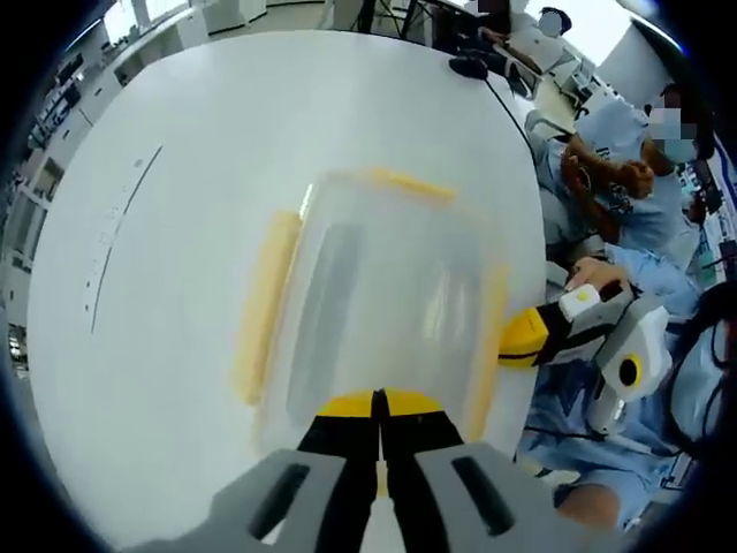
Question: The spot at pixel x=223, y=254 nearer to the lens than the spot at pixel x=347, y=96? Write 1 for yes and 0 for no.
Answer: 1

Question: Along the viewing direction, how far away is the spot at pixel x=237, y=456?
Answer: 0.155 m.

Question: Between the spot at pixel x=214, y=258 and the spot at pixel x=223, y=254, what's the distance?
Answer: 0.011 m.

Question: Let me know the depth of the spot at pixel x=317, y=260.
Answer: 0.211 m.

